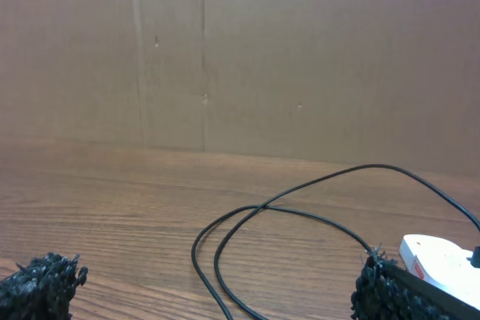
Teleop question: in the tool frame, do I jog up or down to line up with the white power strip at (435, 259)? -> To aim directly at the white power strip at (435, 259), the end effector must shift, in its own frame, down.
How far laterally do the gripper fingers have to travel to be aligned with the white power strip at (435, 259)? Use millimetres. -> For the white power strip at (435, 259): 212 mm to the right.
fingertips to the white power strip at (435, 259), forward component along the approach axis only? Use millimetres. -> I'd say 152 mm.
